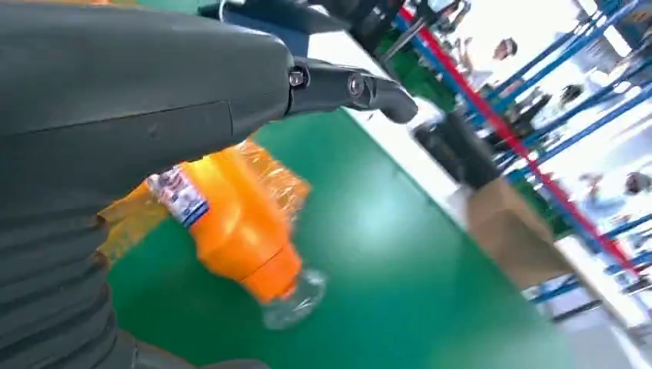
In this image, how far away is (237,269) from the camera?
0.28 metres

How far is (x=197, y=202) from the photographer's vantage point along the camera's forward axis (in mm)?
264

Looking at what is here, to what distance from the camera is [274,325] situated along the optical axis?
0.31 metres

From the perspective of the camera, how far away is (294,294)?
0.30 metres

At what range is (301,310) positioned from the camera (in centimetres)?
29.8

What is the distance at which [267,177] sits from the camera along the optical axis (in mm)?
412

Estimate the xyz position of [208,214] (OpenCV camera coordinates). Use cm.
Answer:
(-10.0, 2.2, 26.7)

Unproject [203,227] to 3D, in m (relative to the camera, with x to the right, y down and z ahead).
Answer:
(-0.104, 0.033, 0.266)

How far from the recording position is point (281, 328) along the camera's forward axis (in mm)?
315

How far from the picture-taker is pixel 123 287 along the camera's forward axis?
246mm

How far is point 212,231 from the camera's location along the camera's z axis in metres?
0.26
